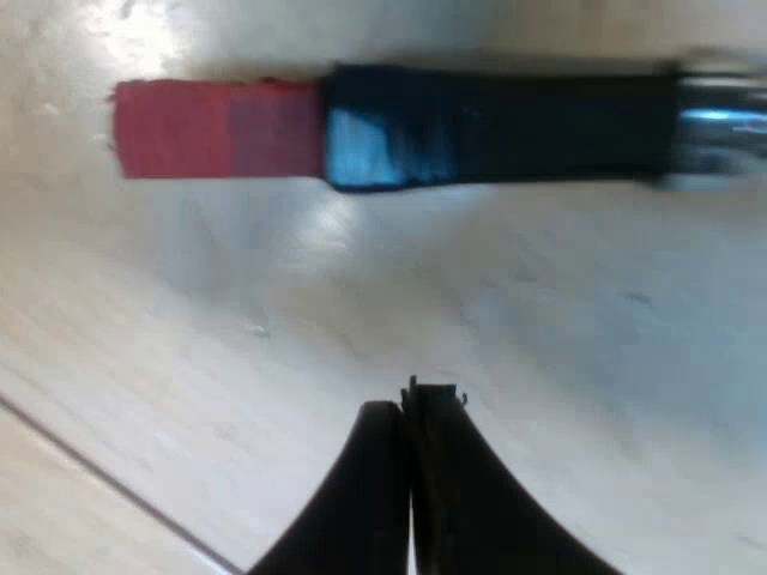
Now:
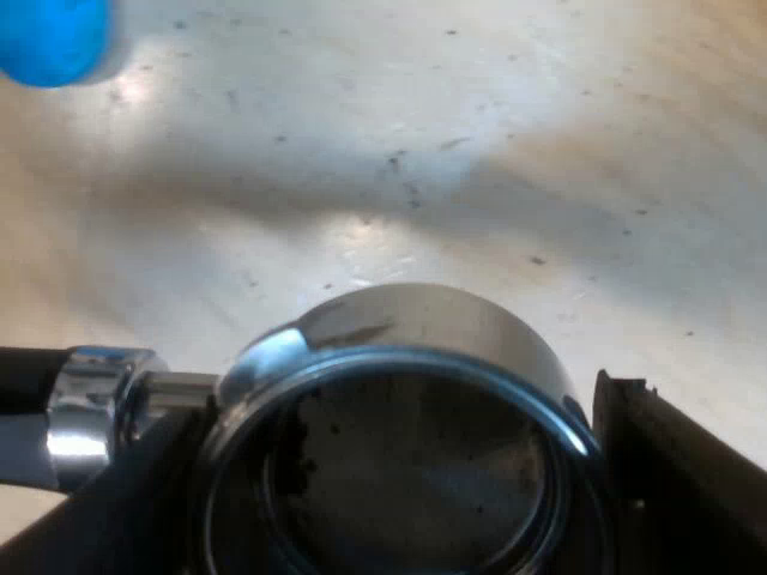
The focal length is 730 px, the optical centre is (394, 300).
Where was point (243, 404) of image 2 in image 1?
moved
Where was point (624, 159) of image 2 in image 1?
out of view
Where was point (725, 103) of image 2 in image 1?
out of view
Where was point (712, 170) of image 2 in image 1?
out of view
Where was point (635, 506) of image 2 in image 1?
on the gripper
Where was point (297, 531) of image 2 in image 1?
out of view
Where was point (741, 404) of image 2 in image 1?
out of view
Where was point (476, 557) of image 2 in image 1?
out of view
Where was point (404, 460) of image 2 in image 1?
out of view
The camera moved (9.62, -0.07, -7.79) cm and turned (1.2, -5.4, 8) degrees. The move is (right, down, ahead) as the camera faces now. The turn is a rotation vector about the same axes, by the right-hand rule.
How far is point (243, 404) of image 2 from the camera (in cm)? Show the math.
In image 1: it moved, so can't triangulate
Estimated depth: about 10.1 cm
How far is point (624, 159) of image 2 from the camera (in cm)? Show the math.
In image 1: out of view, so can't triangulate
Estimated depth: about 20.7 cm
